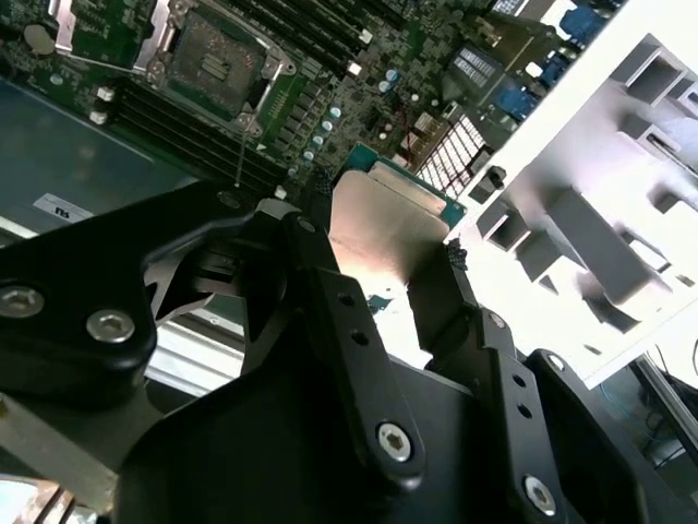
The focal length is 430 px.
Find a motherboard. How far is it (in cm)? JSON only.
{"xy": [253, 93], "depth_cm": 32.6}
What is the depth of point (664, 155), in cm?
34.6
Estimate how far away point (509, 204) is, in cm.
39.3
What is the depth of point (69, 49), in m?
0.268
